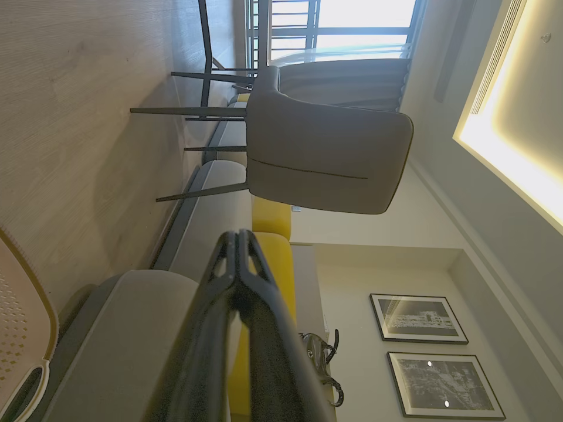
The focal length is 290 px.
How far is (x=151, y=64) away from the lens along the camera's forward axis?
3.479 feet

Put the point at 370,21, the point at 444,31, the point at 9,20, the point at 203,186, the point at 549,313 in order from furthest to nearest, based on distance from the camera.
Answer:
the point at 370,21
the point at 444,31
the point at 549,313
the point at 203,186
the point at 9,20

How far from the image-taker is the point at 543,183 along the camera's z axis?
6.984 feet

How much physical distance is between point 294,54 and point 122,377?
4005 mm

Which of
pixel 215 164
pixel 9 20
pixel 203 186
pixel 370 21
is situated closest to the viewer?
pixel 9 20

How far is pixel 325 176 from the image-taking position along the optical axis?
40.20 inches

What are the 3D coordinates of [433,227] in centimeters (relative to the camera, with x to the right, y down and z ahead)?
(145.3, 15.7, 294.9)

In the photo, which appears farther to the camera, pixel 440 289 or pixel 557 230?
pixel 440 289

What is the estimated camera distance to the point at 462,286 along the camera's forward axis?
2660mm

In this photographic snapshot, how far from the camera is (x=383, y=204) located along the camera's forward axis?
107.8cm

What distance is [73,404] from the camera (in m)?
0.456

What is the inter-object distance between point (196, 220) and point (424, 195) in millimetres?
2885

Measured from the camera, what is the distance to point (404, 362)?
215.8 cm

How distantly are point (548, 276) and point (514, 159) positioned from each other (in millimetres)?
887

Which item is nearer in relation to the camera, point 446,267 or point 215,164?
point 215,164

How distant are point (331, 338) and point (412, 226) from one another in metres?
1.396

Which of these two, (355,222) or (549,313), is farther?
(355,222)

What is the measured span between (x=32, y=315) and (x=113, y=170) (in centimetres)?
53.3

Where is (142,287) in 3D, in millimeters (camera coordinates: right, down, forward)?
(-343, 190, 670)

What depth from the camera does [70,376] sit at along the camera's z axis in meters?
0.487

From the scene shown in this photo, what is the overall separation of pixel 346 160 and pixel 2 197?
0.907 metres

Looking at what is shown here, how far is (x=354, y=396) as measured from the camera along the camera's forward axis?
6.394 feet

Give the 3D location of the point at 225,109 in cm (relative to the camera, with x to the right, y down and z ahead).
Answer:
(-20.4, -37.3, 100.9)
